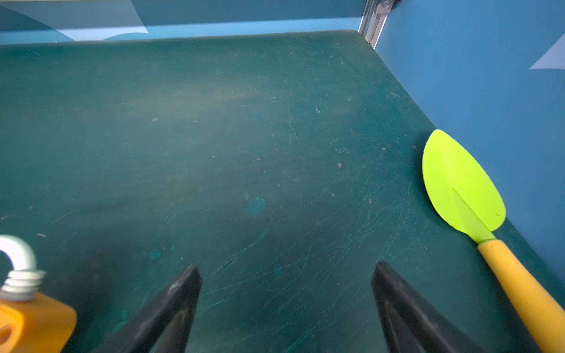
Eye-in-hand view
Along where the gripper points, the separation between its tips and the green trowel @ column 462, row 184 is 11.8 centimeters.
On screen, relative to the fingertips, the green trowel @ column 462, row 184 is higher.
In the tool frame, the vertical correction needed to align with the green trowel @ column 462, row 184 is 2.0 centimeters down.
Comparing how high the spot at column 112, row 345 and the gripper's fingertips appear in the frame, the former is lower.
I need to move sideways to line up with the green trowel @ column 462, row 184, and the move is 18.8 centimeters right.
